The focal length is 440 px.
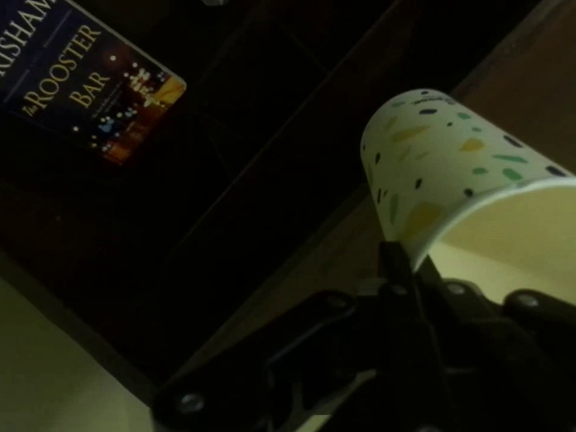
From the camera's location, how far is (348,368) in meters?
0.12

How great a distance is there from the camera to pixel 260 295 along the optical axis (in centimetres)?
29.1

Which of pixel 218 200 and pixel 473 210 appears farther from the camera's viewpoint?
pixel 218 200

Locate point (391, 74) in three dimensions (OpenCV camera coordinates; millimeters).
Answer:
(85, -115, 354)

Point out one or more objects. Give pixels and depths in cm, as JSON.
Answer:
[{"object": "cup", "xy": [449, 150], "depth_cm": 16.6}]

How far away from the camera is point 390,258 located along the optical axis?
150 millimetres

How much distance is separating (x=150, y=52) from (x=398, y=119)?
0.947 feet

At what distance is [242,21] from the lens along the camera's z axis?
419 millimetres

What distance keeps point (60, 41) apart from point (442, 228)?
1.105 ft

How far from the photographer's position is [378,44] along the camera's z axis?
0.34 meters

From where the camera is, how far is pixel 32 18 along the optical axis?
336 millimetres

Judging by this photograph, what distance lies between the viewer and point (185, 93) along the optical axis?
0.43 meters

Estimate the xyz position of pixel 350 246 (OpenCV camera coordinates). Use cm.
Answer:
(4.2, 2.0, 28.9)

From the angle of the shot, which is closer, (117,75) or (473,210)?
(473,210)

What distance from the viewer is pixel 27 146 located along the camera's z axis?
0.40 meters

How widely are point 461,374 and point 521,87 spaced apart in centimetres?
22.5

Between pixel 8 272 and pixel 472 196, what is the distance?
0.32 metres

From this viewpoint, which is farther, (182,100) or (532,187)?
(182,100)
